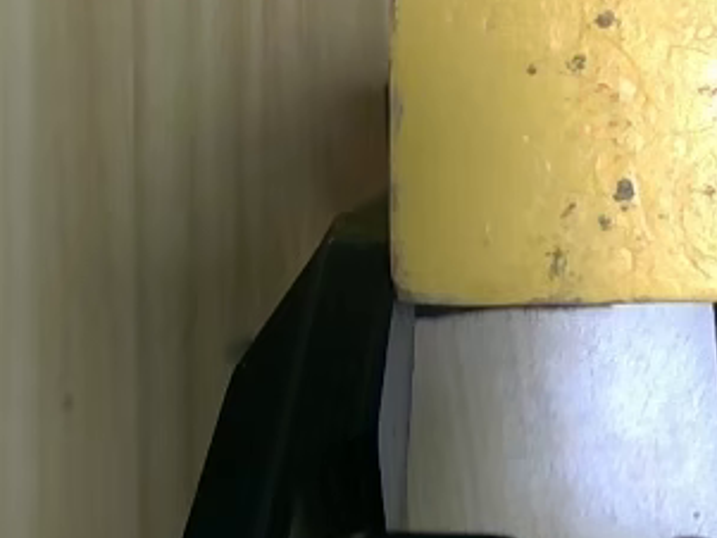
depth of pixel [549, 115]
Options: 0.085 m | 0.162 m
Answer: 0.085 m
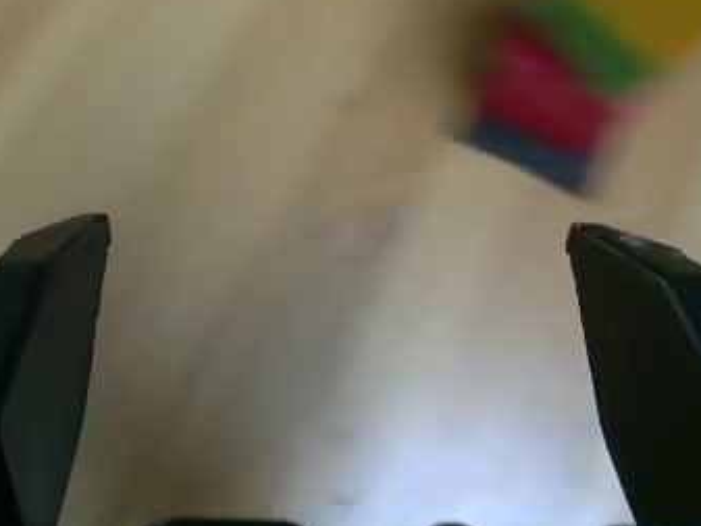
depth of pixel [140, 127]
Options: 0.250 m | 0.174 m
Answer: 0.250 m
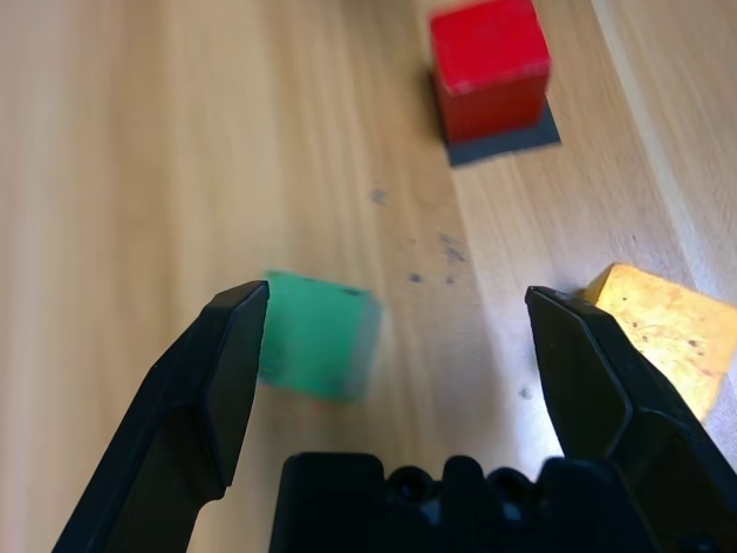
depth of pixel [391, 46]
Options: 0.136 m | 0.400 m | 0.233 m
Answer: 0.233 m
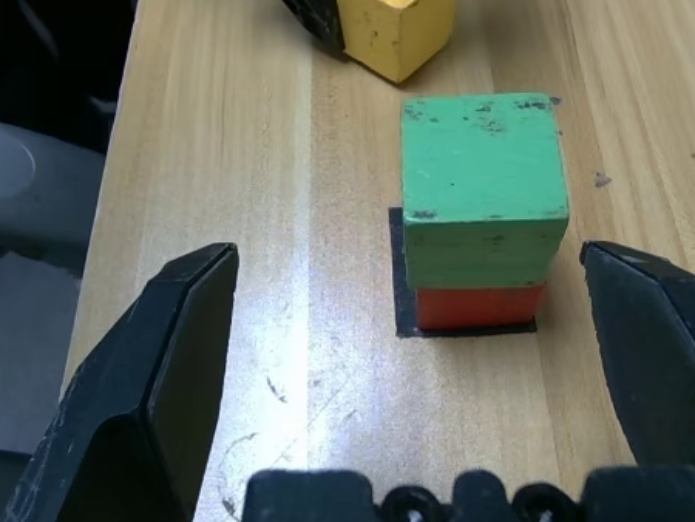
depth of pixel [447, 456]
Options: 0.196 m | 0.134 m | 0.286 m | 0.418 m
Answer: 0.196 m
